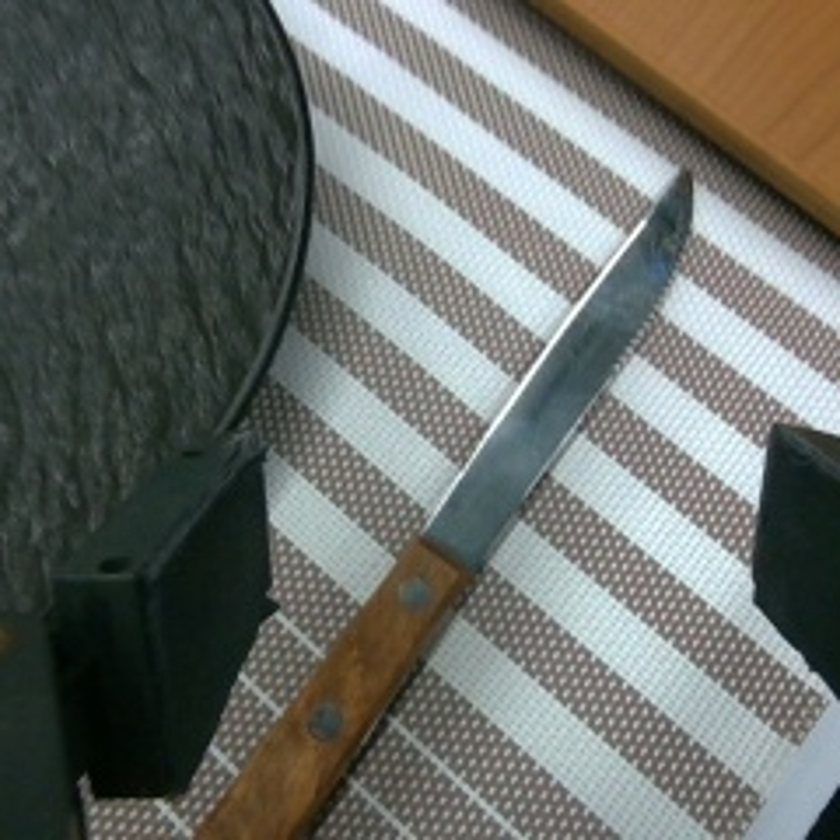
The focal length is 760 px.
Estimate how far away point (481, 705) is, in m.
0.152
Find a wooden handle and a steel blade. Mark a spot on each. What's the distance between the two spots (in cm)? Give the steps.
Wooden handle: at (271, 803), depth ≈ 14.1 cm
Steel blade: at (530, 432), depth ≈ 16.5 cm
Gap across the image ≈ 8.5 cm
Depth gap = 16.5 - 14.1 = 2.4 cm
Total distance = √(gap across the image² + depth gap²) = √(8.5² + 2.4²) = 8.8 cm
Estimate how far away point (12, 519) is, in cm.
14.7
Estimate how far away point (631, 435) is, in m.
0.169
